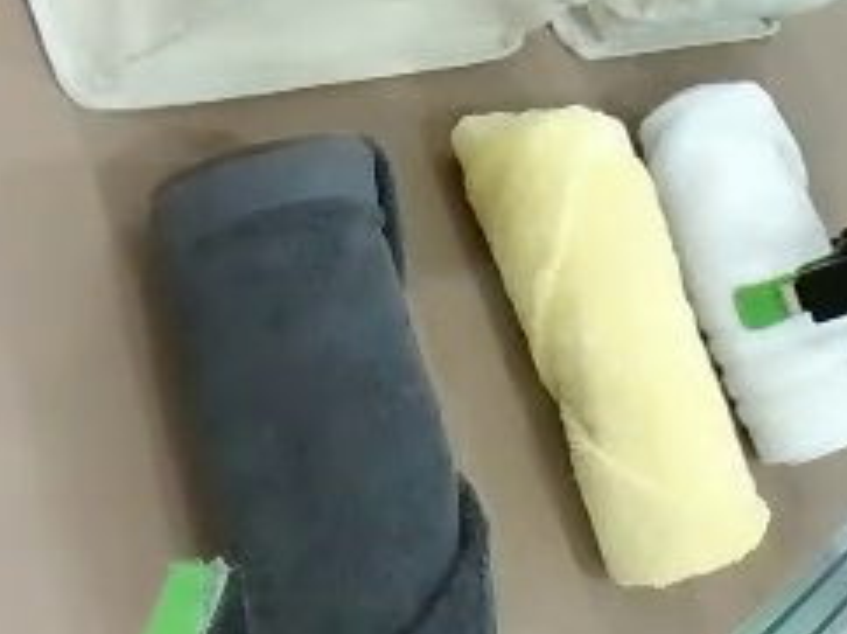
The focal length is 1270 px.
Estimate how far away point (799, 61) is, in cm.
93.7
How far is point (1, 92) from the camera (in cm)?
41.3
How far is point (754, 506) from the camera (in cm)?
54.4
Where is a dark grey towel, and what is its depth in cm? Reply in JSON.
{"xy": [351, 527], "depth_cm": 38.3}
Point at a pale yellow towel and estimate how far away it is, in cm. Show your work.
Location: (561, 187)
Edge pixels: (532, 113), (702, 573)
Size in the image = sqrt((702 - 532)^2 + (573 - 113)^2) = 490 px
Physical size ≈ 21.2 cm
Depth = focal length * physical size / size in the image = 1270 * 21.2 / 490 = 54.9 cm
